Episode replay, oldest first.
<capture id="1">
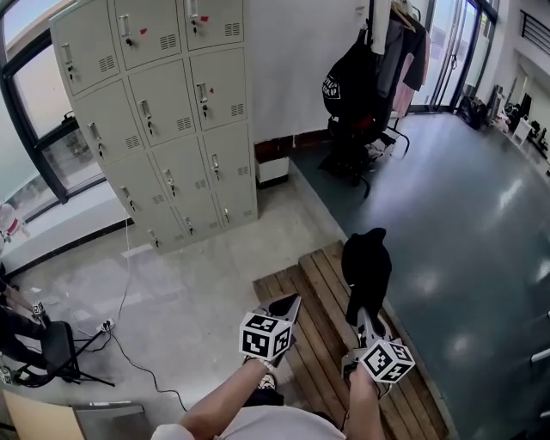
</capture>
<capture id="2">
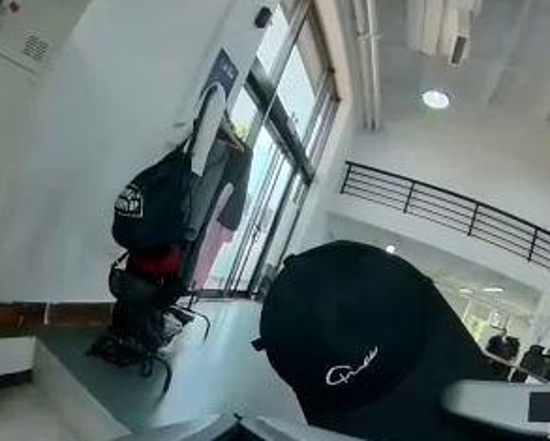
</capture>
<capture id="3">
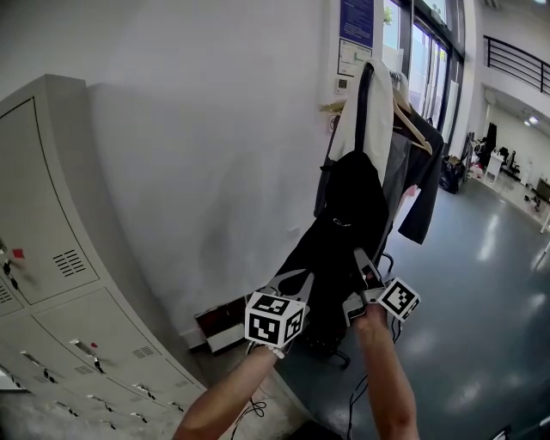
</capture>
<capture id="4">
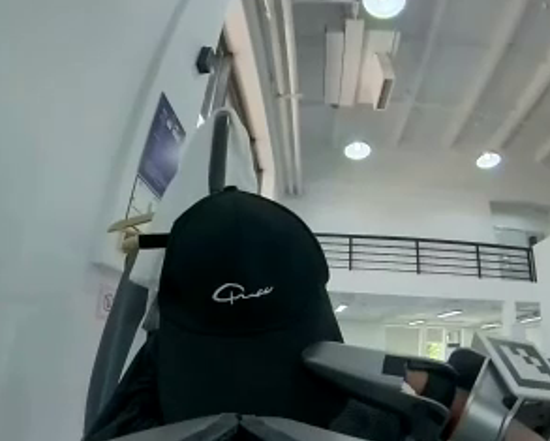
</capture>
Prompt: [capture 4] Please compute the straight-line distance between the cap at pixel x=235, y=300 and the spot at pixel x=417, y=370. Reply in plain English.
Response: I'd say 0.5 ft.

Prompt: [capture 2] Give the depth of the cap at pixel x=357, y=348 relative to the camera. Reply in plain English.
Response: Close to 0.7 ft.

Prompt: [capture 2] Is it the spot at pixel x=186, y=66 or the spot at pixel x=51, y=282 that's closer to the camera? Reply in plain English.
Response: The spot at pixel x=51, y=282 is in front.

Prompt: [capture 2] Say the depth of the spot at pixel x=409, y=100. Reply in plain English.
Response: It's roughly 21.3 ft from the lens.

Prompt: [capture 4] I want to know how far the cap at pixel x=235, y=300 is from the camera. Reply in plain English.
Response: Maybe 0.7 ft.

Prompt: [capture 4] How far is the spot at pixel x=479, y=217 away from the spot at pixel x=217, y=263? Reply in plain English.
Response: My estimate is 25.2 ft.

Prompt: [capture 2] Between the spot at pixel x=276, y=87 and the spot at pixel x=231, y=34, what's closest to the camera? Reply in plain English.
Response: Pretty sure it's the spot at pixel x=231, y=34.

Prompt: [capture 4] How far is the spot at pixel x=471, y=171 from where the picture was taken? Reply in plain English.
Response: The depth is 21.4 ft.

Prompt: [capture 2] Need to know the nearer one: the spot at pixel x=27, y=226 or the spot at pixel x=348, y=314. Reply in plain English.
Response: Going with the spot at pixel x=348, y=314.

